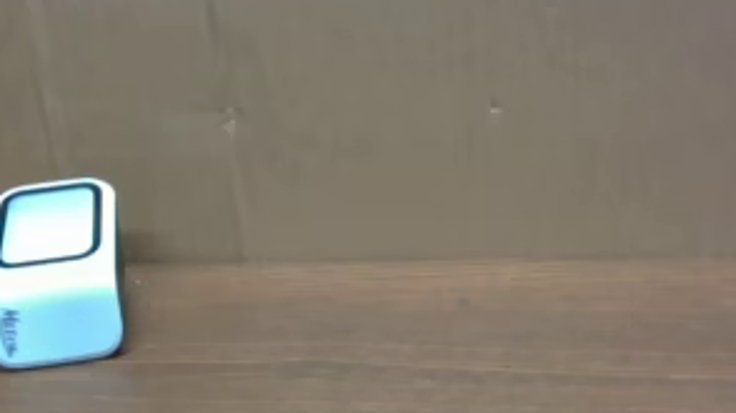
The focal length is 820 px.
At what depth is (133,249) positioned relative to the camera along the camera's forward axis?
0.657m

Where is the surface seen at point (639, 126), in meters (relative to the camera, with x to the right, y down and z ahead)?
(0.183, -0.053, 0.594)

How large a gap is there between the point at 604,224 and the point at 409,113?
0.163 metres

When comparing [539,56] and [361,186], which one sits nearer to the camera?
[539,56]

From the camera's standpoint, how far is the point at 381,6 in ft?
1.906

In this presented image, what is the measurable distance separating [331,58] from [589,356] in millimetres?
269

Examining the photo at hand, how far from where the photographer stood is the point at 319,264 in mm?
640

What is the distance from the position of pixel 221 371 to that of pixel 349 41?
251 mm

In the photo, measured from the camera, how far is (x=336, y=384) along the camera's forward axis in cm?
47.2

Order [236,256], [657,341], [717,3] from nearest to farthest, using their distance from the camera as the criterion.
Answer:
[657,341], [717,3], [236,256]

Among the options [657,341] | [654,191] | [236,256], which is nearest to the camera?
[657,341]

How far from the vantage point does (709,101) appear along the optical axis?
585 mm

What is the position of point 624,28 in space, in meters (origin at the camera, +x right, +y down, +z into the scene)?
(0.166, -0.115, 0.574)

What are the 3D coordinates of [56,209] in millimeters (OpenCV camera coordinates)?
(-216, 1, 543)

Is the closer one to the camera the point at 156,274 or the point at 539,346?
the point at 539,346

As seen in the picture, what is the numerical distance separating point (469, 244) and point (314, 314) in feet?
0.463

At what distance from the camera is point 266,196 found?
63.2cm

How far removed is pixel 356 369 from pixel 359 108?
0.670 ft

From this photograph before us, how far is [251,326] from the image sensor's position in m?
0.546

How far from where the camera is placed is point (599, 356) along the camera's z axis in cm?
49.1

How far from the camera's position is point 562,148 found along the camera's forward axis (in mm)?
603

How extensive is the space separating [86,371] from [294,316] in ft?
0.477

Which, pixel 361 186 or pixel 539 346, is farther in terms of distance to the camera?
pixel 361 186
